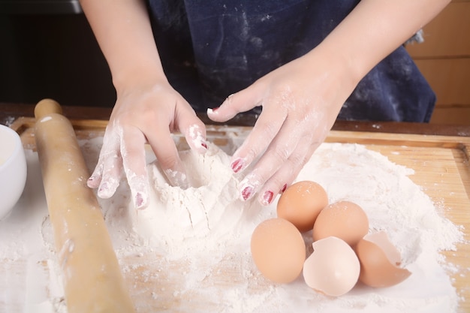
**Planning a pinch grasp on the brown egg at (278,250): how wide is it? Answer in centimetres. Say it as you would aloud.**
four centimetres

**Which is nearest the camera out of the rolling pin handle and the brown egg at (278,250)?**
the brown egg

**distance the rolling pin handle at (46,108) and the brown egg at (278,250)
Answer in centimetres. Say it as you would aloud.**
thirty-two centimetres

